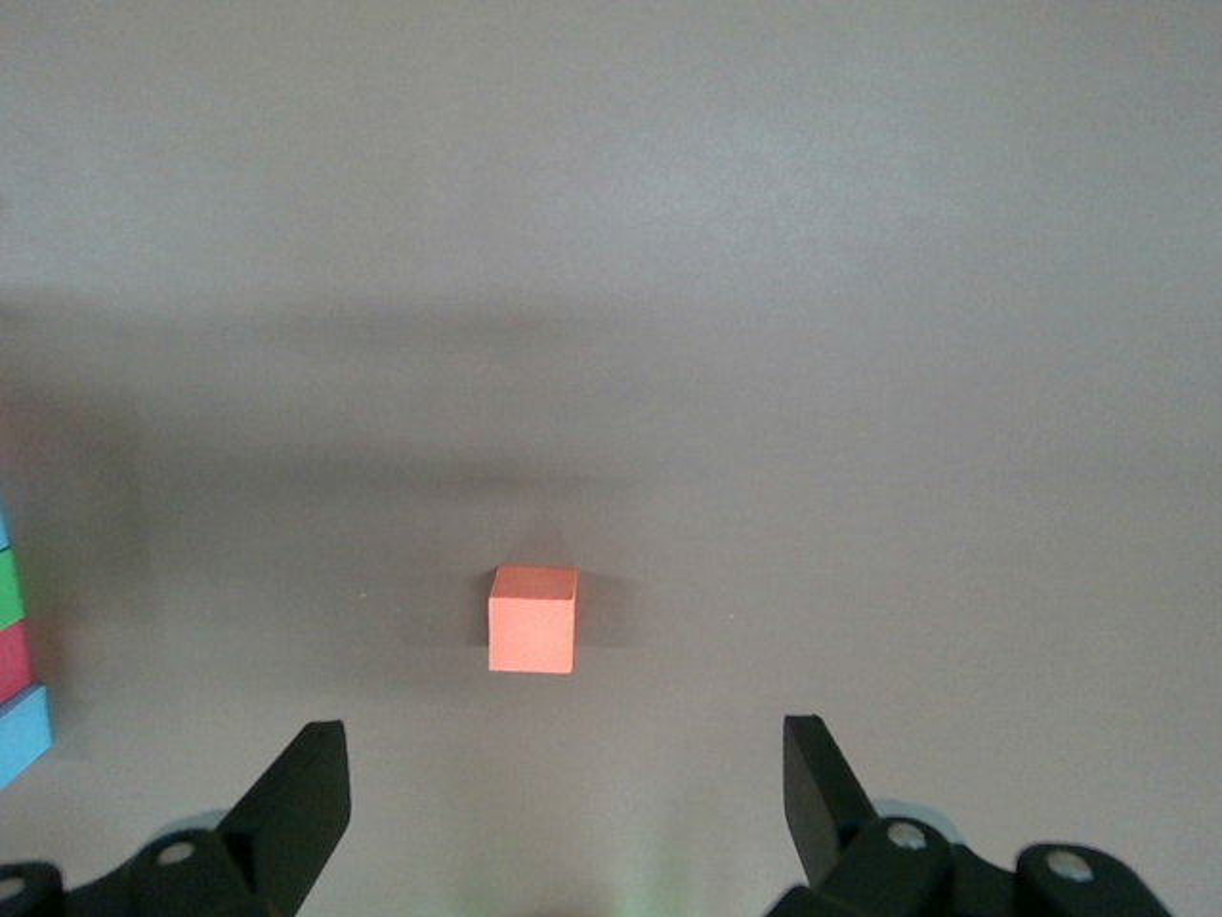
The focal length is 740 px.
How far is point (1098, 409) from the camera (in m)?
0.560
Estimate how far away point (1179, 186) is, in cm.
51.6
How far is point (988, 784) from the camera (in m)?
0.651
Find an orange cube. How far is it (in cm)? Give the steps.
Location: (535, 621)
Edge pixels: (532, 566), (532, 673)
Apparent span = 673 - 566 = 107 px
True span ≈ 8.1 cm
Depth = focal length × true span / apparent span = 740 × 8.1 / 107 = 56.0 cm
